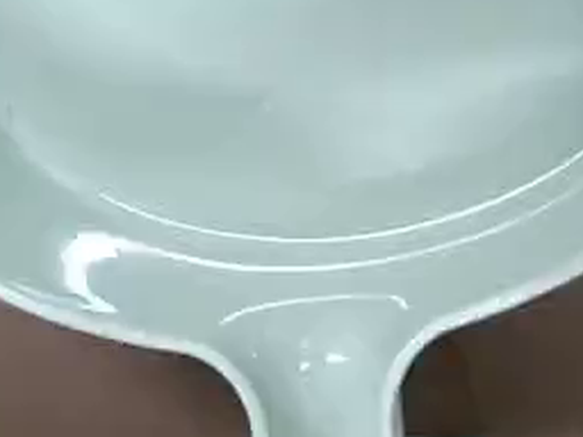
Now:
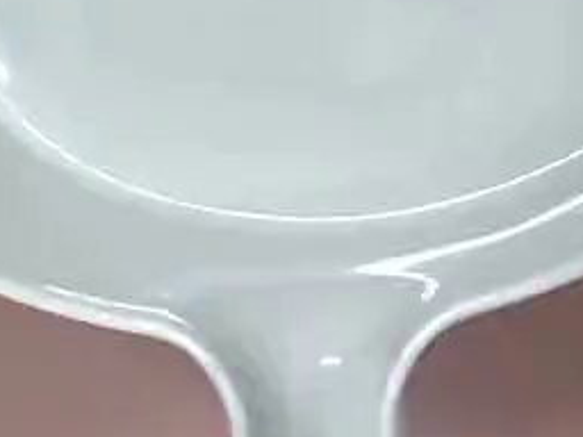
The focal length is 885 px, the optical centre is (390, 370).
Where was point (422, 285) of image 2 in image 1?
moved
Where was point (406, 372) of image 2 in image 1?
moved
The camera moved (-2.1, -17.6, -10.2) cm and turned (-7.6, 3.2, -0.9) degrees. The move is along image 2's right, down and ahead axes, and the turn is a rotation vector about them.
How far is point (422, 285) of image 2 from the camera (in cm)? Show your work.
Same point in image 1: it moved, so can't triangulate
Depth by eye: about 16.4 cm
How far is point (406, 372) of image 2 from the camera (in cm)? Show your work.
Same point in image 1: it moved, so can't triangulate
Depth by eye: about 14.7 cm
